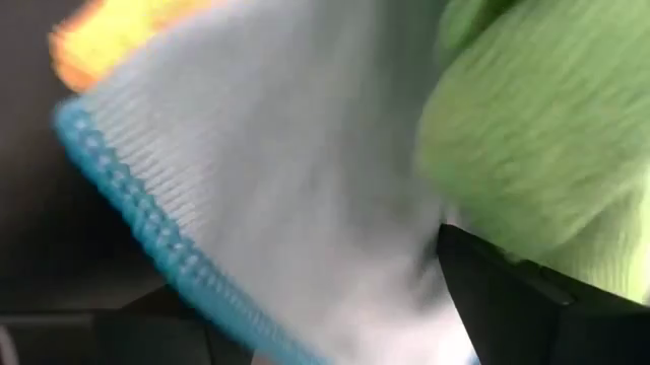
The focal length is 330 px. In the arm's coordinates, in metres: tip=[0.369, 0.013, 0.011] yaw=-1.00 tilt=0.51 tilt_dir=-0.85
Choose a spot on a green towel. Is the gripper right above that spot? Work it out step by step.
Green towel: pixel (533, 152)
Where the gripper would land: (358, 242)
Error right in the picture ≈ 0.022 m
Error up in the picture ≈ 0.035 m
Picture right, in the arm's axes = (cos(yaw), sin(yaw)) = (cos(-1.00), sin(-1.00)) = (0.540, -0.841)
Picture up, in the arm's axes = (-sin(yaw), cos(yaw)) = (0.841, 0.540)
Move = error right * picture right + error up * picture up = 0.022 * (0.540, -0.841) + 0.035 * (0.841, 0.540) = (0.041, 0.000) m
New position = tip + move = (0.369, 0.013) + (0.041, 0.000) = (0.410, 0.013) m
Length of the move = sqrt(0.041^2 + 0.000^2) = 0.041 m
Lined up (within 0.02 m)? 0.041 >= 0.02, so no
